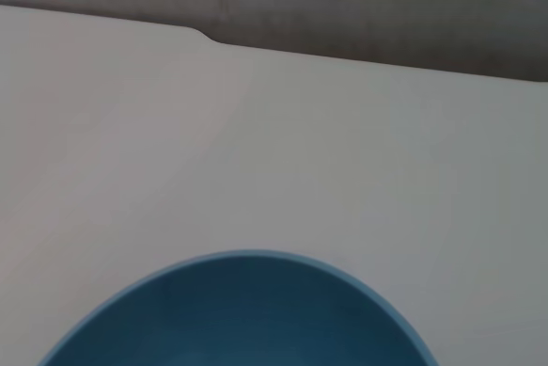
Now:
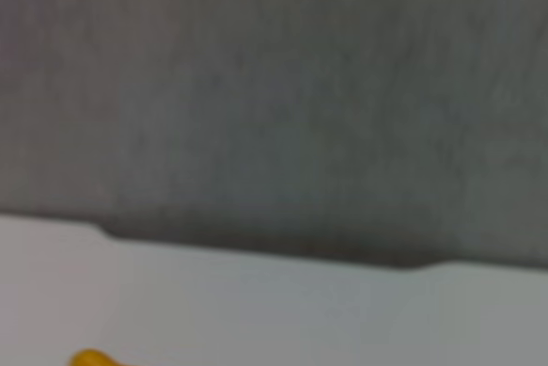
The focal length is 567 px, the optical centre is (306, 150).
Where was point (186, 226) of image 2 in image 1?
[292, 31]
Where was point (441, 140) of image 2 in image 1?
out of view
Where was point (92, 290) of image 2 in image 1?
[202, 93]
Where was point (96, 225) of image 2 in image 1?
[196, 29]
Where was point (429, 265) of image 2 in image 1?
out of view
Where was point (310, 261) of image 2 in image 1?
[429, 72]
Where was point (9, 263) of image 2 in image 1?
[115, 65]
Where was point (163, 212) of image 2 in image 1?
[267, 15]
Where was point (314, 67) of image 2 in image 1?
out of view
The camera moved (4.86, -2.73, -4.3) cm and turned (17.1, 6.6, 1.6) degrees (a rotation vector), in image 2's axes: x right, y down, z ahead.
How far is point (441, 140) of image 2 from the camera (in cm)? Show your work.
Match in image 1: out of view, so can't triangulate
Estimated depth ≈ 51.4 cm
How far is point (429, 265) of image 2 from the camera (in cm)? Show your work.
Match in image 1: out of view, so can't triangulate
Estimated depth ≈ 56.4 cm
